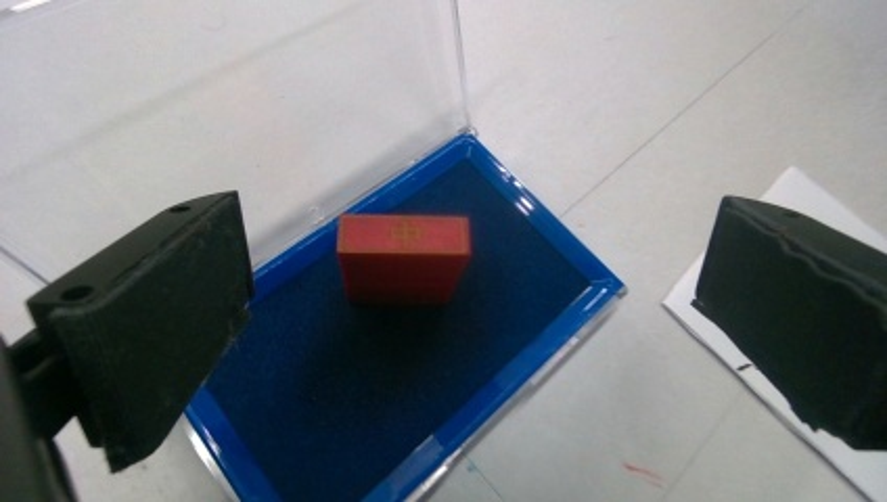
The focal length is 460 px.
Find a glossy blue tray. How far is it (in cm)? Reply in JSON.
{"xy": [350, 394], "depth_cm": 13.6}
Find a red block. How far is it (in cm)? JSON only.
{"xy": [404, 254], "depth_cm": 11.1}
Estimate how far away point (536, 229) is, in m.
0.166
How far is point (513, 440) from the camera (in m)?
0.149
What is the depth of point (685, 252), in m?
0.186
